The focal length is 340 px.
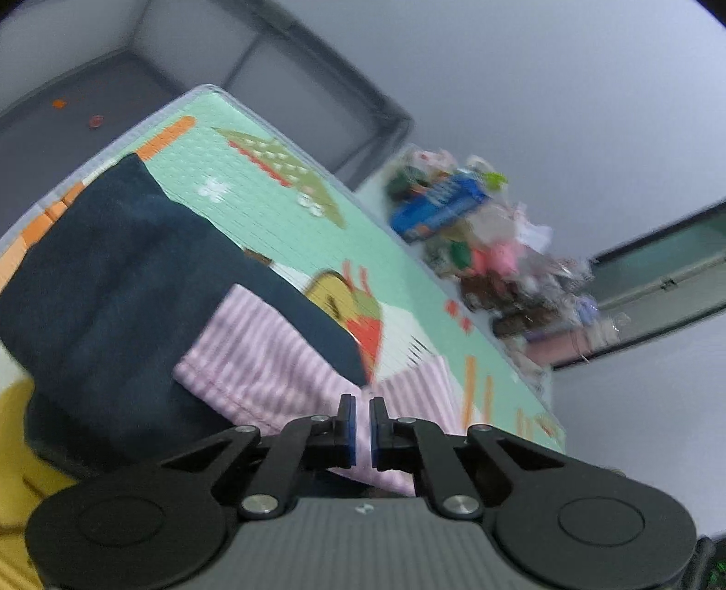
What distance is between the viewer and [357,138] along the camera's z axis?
117.1cm

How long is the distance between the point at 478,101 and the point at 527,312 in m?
0.749

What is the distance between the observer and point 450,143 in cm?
110.2

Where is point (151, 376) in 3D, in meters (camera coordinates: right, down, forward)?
(-0.118, 0.044, 0.163)

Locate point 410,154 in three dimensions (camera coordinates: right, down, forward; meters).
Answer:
(0.085, -0.255, 0.585)

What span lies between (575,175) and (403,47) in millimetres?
745

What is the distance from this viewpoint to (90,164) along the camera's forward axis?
24.2 cm

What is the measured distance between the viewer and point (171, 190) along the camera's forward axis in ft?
0.990

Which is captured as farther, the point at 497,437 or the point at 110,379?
the point at 110,379

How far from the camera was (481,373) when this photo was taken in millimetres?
564

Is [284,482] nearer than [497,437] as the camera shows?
Yes

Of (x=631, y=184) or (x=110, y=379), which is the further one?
(x=631, y=184)

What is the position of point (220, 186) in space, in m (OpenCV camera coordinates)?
(-0.156, -0.122, 0.346)

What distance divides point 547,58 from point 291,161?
0.958m

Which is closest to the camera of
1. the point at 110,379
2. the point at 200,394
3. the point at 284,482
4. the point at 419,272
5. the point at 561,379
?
the point at 284,482

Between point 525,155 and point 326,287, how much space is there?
1019 millimetres

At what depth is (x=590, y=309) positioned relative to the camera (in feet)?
2.325

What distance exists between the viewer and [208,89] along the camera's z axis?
379 millimetres

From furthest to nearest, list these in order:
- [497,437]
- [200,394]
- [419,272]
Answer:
1. [419,272]
2. [200,394]
3. [497,437]

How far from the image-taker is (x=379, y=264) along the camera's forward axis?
475mm

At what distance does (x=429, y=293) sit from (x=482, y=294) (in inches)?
5.46

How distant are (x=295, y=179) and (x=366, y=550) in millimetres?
436

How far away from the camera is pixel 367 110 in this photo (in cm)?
108.5
